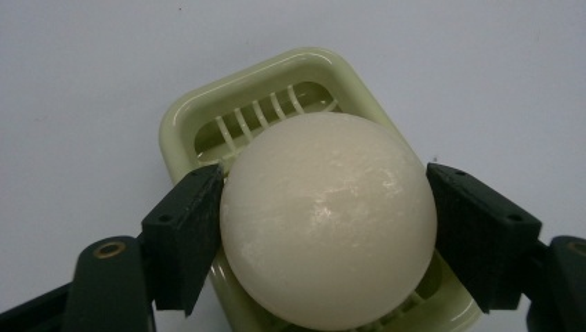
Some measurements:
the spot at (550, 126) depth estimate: 15 cm
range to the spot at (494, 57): 17 cm
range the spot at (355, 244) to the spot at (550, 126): 15 cm
